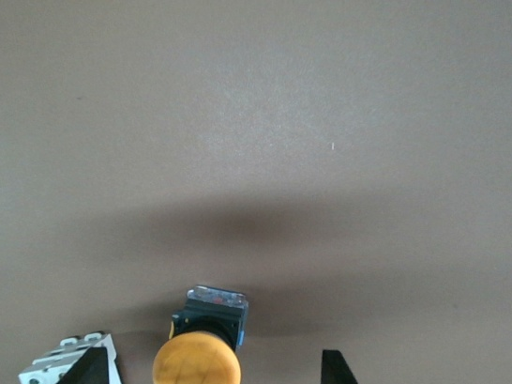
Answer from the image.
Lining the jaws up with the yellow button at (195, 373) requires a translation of one centimetre left and zero centimetres down.
